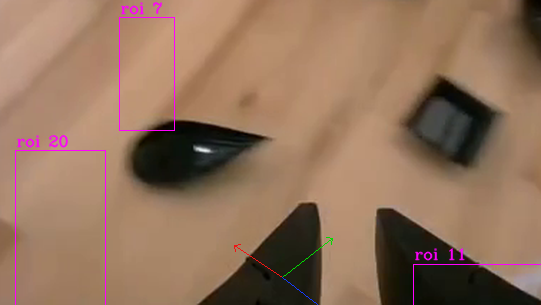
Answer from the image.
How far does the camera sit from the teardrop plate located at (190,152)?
0.322 meters.
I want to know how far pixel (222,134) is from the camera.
0.328 meters.
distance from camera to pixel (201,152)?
0.321 meters.
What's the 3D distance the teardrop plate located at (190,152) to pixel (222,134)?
0.025 meters.
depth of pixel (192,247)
0.314 meters.
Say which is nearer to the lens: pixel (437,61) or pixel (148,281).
Pixel (148,281).
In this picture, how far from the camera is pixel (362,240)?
0.321 meters.
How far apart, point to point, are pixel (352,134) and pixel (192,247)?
0.143 meters.
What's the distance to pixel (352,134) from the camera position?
0.354 meters.
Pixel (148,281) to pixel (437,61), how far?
0.286 meters.
